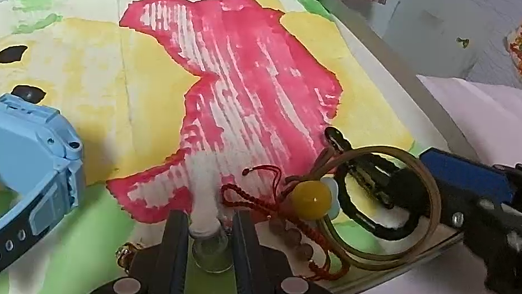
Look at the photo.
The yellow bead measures 19 millimeters across.
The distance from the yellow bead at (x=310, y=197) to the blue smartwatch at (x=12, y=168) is 122 millimeters.
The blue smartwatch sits 121 millimeters from the camera.
